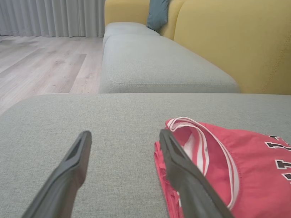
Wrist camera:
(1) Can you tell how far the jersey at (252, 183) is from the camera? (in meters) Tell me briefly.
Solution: Depth: 0.216 m.
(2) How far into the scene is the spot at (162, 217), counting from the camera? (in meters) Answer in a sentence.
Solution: I'd say 0.196 m.
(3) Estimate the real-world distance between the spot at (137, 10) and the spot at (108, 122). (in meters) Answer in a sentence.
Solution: It comes to 2.607 m.
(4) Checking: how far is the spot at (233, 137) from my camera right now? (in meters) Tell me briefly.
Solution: Roughly 0.258 m.
